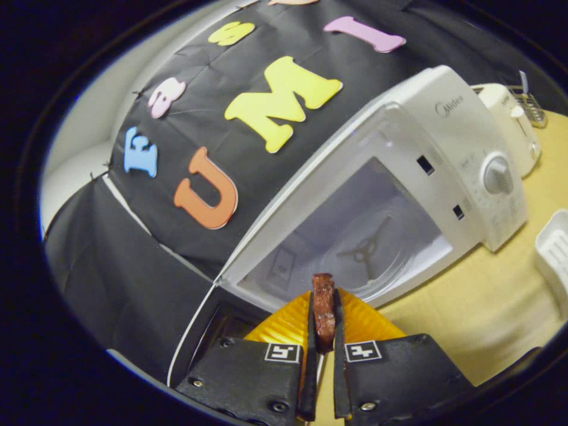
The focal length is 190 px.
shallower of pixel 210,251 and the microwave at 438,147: The microwave at 438,147
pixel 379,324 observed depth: 7.4 centimetres
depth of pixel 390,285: 23.5 centimetres
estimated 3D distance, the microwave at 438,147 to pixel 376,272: 25.0 centimetres
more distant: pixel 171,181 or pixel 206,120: Pixel 171,181
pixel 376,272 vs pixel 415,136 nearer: Pixel 415,136
